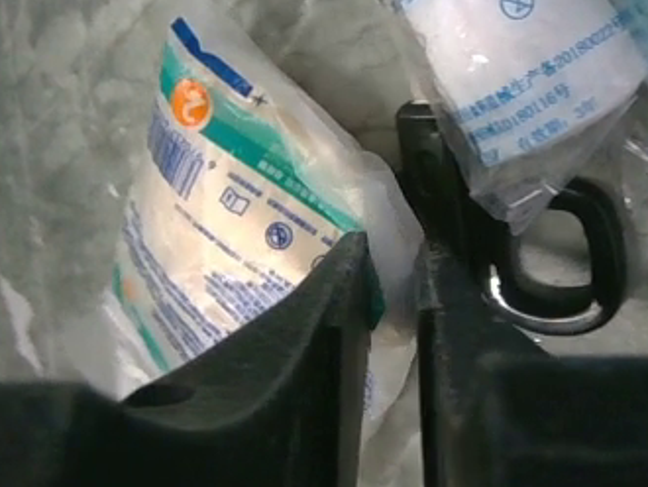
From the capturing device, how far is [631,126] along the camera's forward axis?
120 millimetres

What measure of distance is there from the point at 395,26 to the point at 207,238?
0.190 feet

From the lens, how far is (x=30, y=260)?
274 millimetres

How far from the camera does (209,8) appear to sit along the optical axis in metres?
0.155

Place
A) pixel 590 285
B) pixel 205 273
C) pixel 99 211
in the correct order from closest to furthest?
pixel 590 285
pixel 205 273
pixel 99 211

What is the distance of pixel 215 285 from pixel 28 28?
0.365 ft

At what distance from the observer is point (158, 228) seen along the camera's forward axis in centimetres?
17.3

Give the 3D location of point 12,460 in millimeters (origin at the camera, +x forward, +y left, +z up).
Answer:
(35, 13, -9)

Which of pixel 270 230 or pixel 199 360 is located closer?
pixel 199 360

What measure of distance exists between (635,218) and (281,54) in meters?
0.085

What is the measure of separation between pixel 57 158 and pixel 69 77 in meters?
0.029

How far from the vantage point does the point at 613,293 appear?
13.8cm

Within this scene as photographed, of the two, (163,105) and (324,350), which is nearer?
(324,350)

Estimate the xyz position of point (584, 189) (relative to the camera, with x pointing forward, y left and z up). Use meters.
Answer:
(0.135, -0.047, 0.010)

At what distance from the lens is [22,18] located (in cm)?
22.6

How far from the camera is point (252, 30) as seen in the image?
174 mm

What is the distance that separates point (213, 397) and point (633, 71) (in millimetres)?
72

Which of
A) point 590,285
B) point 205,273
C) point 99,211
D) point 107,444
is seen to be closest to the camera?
point 107,444

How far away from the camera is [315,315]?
104 mm

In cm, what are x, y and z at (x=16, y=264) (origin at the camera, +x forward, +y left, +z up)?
(28.1, 10.4, -0.6)

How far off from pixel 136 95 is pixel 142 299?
56mm

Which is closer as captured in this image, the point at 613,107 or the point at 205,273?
the point at 613,107

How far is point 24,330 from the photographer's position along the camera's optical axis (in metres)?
0.294
